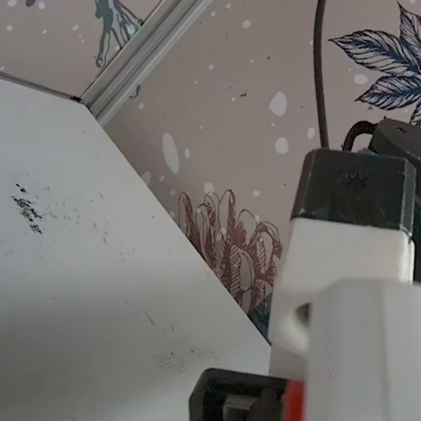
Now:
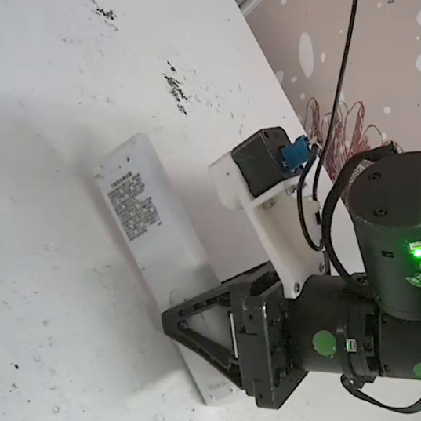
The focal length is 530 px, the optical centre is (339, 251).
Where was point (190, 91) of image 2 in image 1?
[43, 209]
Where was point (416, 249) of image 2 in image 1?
moved
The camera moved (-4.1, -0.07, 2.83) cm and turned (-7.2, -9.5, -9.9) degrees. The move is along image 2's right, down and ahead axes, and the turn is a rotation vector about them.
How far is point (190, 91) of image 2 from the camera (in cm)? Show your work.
Same point in image 1: (43, 209)
Lens distortion: small, but non-square pixels can throw off triangulation
Depth ≈ 58.0 cm
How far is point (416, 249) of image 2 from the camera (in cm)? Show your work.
Same point in image 1: it moved, so can't triangulate
Depth ≈ 23.9 cm
